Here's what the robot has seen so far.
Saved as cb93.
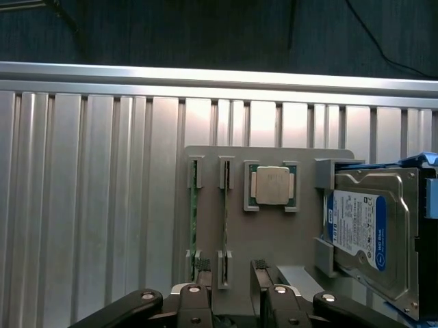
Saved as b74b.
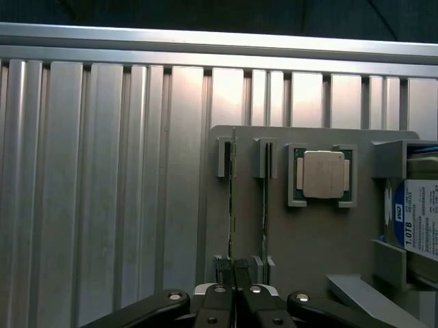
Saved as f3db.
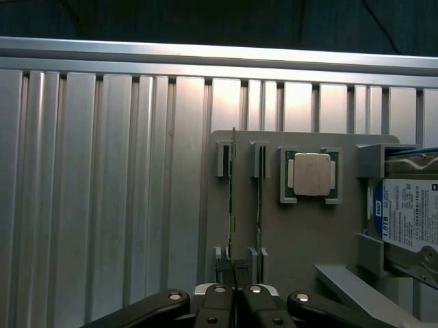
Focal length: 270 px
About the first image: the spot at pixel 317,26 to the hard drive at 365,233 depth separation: 996 millimetres
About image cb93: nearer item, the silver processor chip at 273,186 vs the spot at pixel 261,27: the silver processor chip at 273,186
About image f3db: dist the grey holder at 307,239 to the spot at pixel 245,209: 74 millimetres
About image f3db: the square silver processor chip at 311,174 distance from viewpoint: 273 millimetres
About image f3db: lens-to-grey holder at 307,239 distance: 285 millimetres
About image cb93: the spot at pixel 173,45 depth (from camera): 1189 millimetres
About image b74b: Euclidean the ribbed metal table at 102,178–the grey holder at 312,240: 210 millimetres
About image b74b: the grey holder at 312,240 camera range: 255 millimetres
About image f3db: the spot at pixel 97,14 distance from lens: 1145 millimetres
